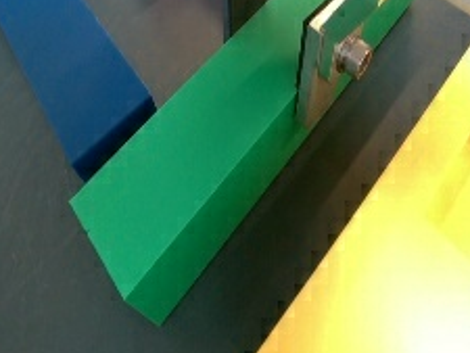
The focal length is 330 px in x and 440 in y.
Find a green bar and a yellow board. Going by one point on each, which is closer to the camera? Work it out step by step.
Green bar: pixel (159, 209), depth ≈ 10.9 cm
Yellow board: pixel (423, 295), depth ≈ 8.2 cm
Depths: 8.2 < 10.9
Closer: yellow board
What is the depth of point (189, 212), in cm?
10.9
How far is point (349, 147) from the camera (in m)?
0.164
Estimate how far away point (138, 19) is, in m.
0.213
